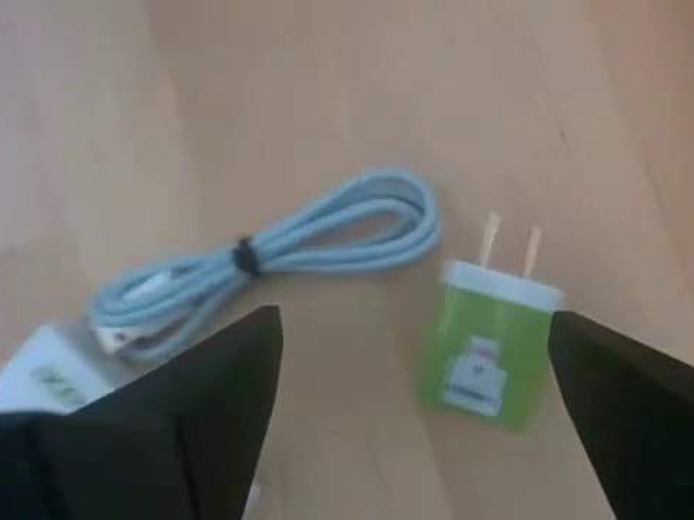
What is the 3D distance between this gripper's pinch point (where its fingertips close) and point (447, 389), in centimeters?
2.3

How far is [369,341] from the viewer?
0.492 ft

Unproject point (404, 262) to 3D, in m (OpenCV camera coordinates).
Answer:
(0.018, 0.001, 0.147)

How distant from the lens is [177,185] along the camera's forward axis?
162 mm

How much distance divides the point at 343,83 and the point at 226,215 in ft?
0.191

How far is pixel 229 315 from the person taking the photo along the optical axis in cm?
15.7

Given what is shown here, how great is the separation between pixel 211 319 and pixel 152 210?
0.042 meters

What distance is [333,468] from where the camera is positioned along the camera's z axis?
0.149 meters

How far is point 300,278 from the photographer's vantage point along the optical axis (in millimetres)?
154

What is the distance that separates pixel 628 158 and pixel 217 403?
0.459 ft

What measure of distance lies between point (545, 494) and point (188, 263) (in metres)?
0.131

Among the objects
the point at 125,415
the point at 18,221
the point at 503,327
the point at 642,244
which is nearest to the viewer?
the point at 125,415

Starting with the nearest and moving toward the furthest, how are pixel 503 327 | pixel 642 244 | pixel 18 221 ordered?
pixel 503 327, pixel 642 244, pixel 18 221

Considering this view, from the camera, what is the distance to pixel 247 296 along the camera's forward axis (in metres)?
0.156

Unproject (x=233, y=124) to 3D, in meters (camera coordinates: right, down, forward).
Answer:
(-0.037, -0.045, 0.160)

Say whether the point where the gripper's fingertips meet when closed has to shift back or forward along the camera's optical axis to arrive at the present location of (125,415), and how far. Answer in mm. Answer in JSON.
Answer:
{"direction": "back", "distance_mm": 46}

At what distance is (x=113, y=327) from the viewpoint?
0.149m

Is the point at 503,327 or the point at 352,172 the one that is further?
the point at 352,172

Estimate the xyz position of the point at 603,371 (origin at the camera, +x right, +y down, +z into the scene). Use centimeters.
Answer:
(4.7, 2.0, 8.2)

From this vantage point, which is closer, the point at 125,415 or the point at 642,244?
the point at 125,415

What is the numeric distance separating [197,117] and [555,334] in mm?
131

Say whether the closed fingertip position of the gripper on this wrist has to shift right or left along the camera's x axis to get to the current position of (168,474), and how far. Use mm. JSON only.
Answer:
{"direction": "left", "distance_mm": 42}

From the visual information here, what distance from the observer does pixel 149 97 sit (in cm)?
16.5

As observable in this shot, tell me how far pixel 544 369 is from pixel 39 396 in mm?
147

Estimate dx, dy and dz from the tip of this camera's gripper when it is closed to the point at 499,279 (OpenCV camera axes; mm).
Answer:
(20, -13, 12)

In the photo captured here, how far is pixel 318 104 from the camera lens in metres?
0.157

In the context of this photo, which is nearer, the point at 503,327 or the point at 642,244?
the point at 503,327
